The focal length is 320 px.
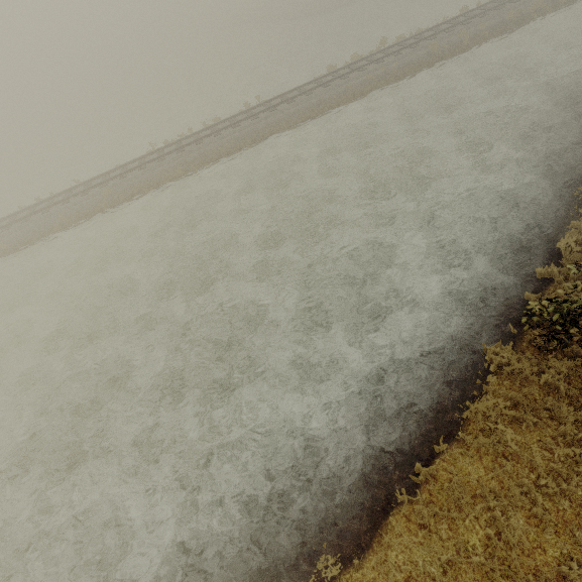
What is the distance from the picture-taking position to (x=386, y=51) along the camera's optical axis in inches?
947

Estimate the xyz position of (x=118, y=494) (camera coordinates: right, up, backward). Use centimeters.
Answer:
(-466, -552, -885)

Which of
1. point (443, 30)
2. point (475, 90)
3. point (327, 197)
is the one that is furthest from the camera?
point (443, 30)

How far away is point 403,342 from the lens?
29.9 ft

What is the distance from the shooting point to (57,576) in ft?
26.1

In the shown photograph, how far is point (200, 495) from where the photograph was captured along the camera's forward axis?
8.12 meters

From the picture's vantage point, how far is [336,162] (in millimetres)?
17298

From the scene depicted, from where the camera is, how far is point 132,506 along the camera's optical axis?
8499 millimetres

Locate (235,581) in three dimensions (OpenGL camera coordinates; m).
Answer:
(-1.14, -6.00, -6.68)

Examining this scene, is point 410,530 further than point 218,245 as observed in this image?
No

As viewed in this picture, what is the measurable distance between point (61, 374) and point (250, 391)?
8338mm

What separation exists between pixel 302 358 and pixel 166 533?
17.7ft

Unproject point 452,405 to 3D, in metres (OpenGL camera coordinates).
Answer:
(3.83, -2.72, -7.53)

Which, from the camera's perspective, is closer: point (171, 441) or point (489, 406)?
point (489, 406)

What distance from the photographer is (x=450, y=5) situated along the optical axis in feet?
103

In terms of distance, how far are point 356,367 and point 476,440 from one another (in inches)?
131

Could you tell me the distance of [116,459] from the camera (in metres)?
9.58

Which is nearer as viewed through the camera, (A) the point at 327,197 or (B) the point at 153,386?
(B) the point at 153,386

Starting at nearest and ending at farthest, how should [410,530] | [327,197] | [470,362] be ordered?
[410,530] < [470,362] < [327,197]

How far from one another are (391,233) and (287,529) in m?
9.94

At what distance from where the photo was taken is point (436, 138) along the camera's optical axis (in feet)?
52.0
